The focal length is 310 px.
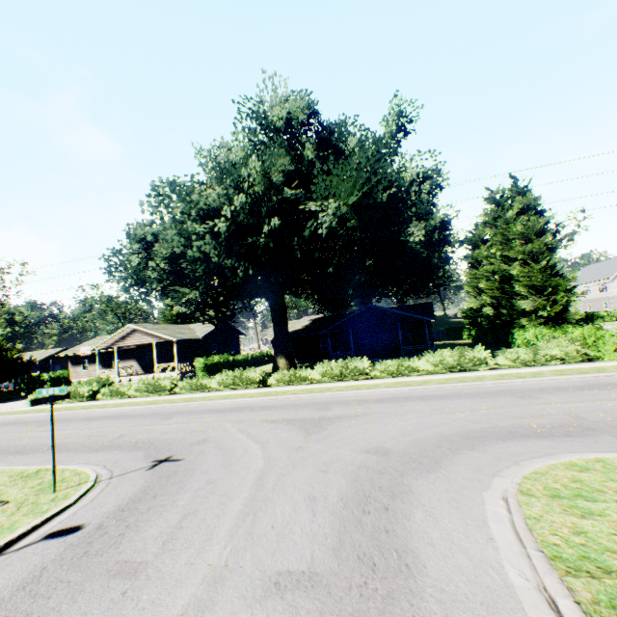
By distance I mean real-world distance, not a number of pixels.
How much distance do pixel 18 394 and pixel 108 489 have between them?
40459mm

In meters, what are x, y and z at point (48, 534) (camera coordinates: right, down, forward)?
(-5.10, 4.43, 6.05)

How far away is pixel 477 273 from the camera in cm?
4084

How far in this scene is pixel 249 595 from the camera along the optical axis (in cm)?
404

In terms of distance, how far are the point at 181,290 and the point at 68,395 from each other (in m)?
14.6

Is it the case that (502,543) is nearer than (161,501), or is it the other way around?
(502,543)

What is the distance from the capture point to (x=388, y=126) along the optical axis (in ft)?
82.8

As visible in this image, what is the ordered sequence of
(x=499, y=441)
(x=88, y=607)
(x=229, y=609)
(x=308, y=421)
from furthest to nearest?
(x=308, y=421) → (x=499, y=441) → (x=88, y=607) → (x=229, y=609)

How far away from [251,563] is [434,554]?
8.78ft

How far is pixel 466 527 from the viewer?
4.85 m

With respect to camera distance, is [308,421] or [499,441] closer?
[499,441]

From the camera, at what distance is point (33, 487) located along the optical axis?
8.24m

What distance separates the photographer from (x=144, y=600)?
164 inches

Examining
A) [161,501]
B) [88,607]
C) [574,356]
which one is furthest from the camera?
[574,356]

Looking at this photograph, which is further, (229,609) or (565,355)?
(565,355)

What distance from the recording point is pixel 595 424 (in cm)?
842

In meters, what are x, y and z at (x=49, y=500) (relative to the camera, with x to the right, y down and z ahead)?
(-6.13, 4.56, 7.31)

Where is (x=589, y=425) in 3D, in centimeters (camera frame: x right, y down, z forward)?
(767, 320, 842)

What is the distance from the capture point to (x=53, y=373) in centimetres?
4012

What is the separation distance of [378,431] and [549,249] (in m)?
28.7

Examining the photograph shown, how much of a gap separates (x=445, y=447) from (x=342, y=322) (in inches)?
990

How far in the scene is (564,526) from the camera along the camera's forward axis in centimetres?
450

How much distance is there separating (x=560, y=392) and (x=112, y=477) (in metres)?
15.6
